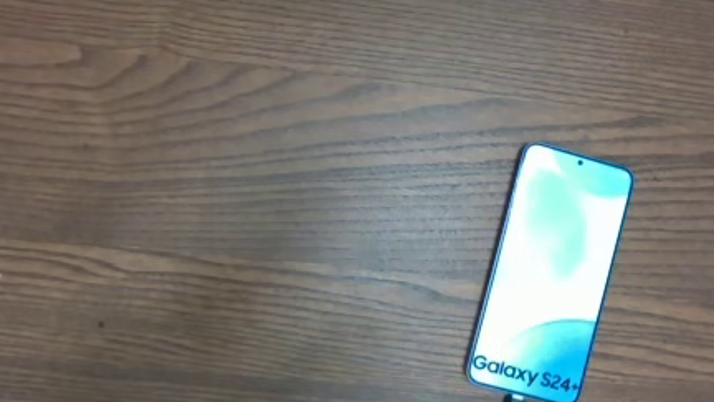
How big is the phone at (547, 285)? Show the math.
Physical size ≈ 15.6 cm
Opposite edges: (519, 394), (581, 155)
Size in pixels = √((581 − 519)² + (394 − 155)²) = 247 px
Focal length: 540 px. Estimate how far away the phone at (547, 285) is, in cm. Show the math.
Distance = focal length × physical size / size in pixels = 540 × 15.6 / 247 = 34.1 cm
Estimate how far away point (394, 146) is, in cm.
34.1
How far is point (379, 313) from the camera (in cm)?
34.0
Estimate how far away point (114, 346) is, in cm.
32.8
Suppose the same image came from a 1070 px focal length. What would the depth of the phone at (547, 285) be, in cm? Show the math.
Distance = focal length × physical size / size in pixels = 1070 × 15.6 / 247 = 67.6 cm
